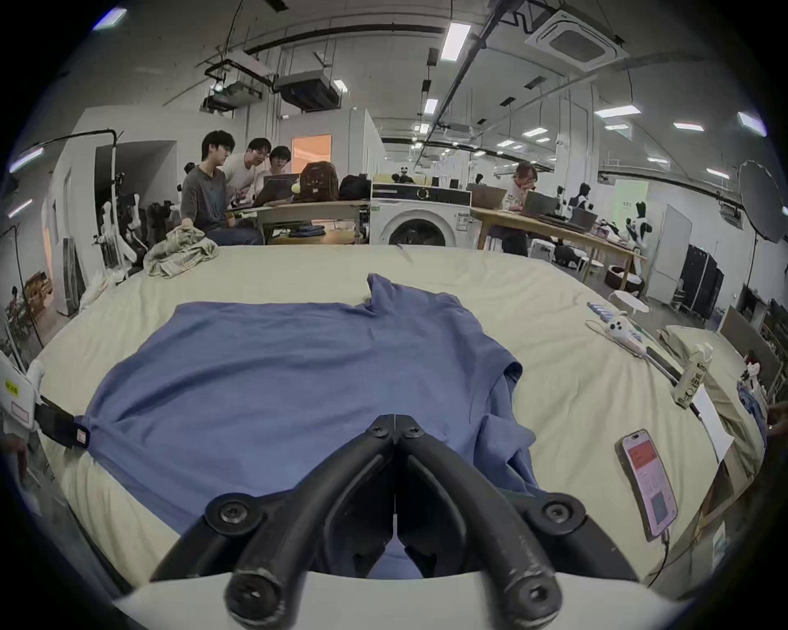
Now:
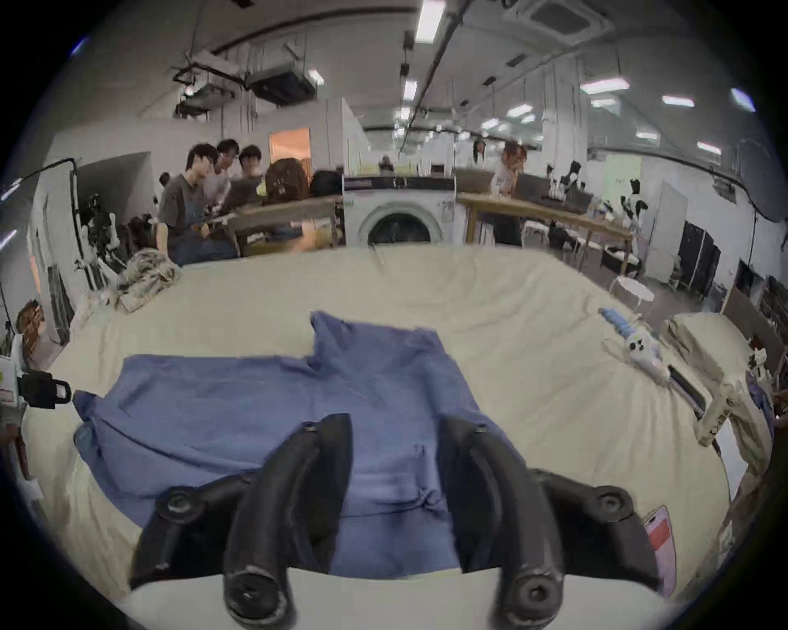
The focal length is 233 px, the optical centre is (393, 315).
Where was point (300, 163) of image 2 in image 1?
[332, 167]
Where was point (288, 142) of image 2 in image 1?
[310, 147]
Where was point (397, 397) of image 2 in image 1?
[432, 330]
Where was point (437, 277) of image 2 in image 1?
[454, 268]
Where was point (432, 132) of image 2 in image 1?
[449, 148]
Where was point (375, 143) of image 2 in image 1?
[392, 155]
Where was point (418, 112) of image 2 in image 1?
[436, 128]
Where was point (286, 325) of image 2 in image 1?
[337, 289]
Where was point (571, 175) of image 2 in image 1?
[580, 197]
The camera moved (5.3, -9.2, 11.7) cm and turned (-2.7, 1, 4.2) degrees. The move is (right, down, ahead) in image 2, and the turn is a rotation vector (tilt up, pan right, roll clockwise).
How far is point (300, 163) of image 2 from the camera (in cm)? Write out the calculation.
Same point in image 1: (332, 167)
Lens distortion: too large to triangulate
Depth ≈ 102.0 cm
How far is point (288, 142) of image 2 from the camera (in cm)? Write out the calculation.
Same point in image 1: (310, 147)
Lens distortion: too large to triangulate
Depth ≈ 432.6 cm
